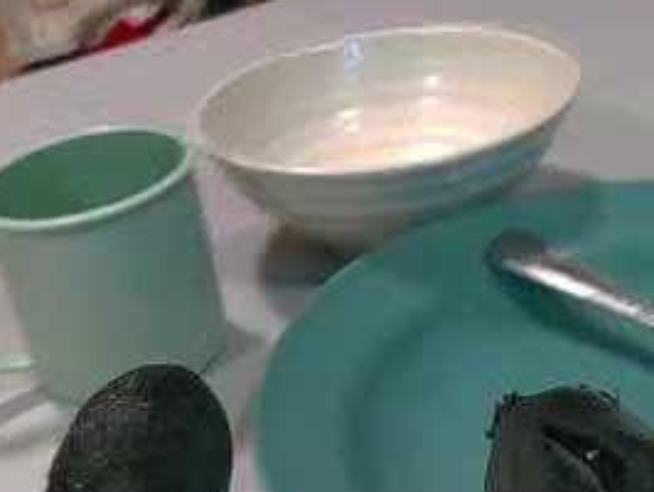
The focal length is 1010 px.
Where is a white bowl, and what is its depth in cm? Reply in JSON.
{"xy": [360, 136], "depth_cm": 45.7}
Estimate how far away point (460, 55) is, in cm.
44.7
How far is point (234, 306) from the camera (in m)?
0.40
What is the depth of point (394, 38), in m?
0.46
